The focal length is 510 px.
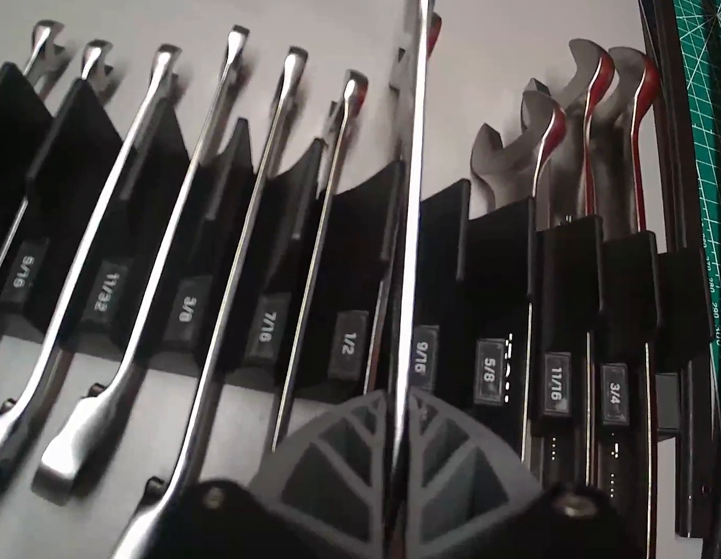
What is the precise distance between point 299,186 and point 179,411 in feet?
0.211

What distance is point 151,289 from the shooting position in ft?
0.378

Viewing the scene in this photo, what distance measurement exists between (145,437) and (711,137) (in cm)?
25.4

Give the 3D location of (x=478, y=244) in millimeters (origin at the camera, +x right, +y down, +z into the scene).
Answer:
(30, -9, 126)

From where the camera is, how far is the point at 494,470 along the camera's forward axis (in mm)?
81

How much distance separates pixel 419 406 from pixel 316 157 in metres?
0.070

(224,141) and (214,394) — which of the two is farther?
(224,141)

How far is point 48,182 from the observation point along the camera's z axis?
0.104 meters

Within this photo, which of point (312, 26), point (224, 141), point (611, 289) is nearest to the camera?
point (611, 289)

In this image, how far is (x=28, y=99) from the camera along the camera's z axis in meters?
0.116

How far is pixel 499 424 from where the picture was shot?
0.410 feet

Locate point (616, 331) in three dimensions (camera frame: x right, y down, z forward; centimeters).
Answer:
(6.8, 1.4, 12.8)

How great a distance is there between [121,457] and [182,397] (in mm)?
20

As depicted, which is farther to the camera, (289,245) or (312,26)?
(312,26)

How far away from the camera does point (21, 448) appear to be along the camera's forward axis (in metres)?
0.116

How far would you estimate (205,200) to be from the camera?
0.425 feet

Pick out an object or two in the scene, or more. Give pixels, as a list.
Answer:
- long chrome wrench [415, 151]

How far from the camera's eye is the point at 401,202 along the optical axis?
0.127 metres
